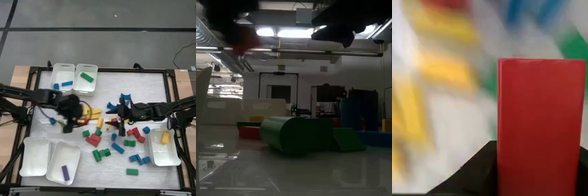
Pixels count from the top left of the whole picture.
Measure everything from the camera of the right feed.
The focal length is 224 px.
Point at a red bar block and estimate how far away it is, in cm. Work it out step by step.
Pixel: (541, 140)
Edge pixels: (497, 140), (580, 140)
Size in pixels = 580 − 497 = 83 px
True size ≈ 2.8 cm
Distance from the camera = focal length × true size / size in pixels = 224 × 2.8 / 83 = 7.6 cm
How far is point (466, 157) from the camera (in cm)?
24.8
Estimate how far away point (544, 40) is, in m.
0.301
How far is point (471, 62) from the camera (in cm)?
27.6
